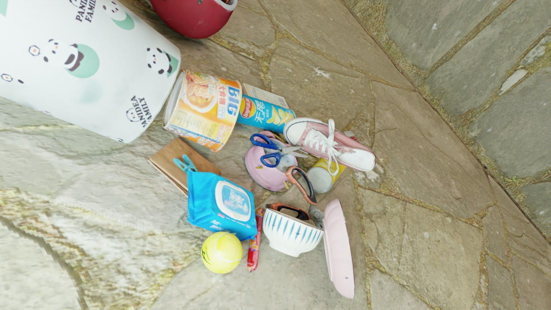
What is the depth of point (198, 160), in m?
0.718
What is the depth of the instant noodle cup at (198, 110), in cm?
76.8
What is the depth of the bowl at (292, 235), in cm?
74.5
